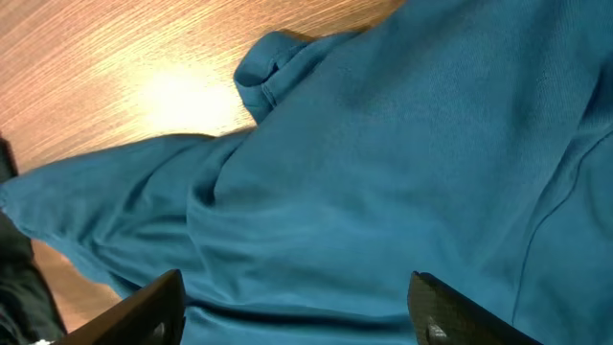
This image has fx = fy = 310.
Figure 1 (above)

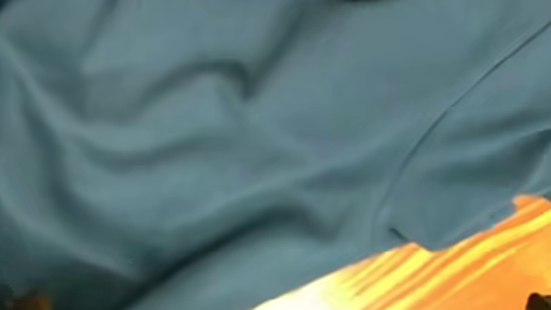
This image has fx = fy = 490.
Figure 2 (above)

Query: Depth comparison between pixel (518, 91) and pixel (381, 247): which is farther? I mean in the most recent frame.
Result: Pixel (381, 247).
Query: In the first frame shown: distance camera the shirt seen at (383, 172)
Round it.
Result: Roughly 25 cm.
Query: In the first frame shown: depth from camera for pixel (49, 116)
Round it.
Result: Roughly 37 cm.
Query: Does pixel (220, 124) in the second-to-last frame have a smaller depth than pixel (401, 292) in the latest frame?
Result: Yes.
